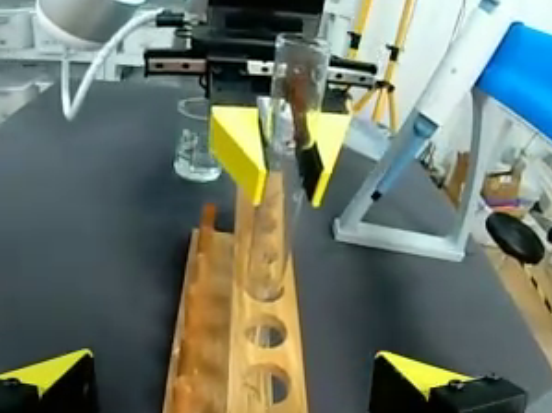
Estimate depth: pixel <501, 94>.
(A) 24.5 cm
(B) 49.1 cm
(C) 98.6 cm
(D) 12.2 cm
A
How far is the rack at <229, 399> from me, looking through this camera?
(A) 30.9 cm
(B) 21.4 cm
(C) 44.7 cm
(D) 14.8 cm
D
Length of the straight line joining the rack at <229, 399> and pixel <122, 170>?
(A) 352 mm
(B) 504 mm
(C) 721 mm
A
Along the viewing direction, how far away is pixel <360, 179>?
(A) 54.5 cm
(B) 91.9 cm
A
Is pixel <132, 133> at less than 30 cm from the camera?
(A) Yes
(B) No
B
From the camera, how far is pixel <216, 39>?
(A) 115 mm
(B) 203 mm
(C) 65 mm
B
